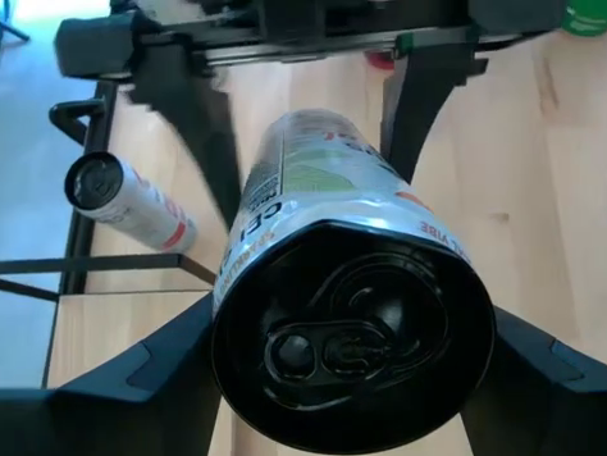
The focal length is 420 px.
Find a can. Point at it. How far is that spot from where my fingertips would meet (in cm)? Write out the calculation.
Where the fingertips would meet: at (322, 307), depth ≈ 11.0 cm
Can: at (108, 192), depth ≈ 34.1 cm
Ahead = object depth − fingertip depth = 34.1 − 11.0 = 23.1 cm
Right of the fingertips ≈ -15.5 cm
Down from the fingertips ≈ -5.4 cm
Distance = √(ahead² + right² + down²) = √(23.1² + (-15.5)² + (-5.4)²) = 28.3 cm
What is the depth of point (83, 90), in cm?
168.7
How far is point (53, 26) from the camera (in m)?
1.830
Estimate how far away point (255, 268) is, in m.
0.075
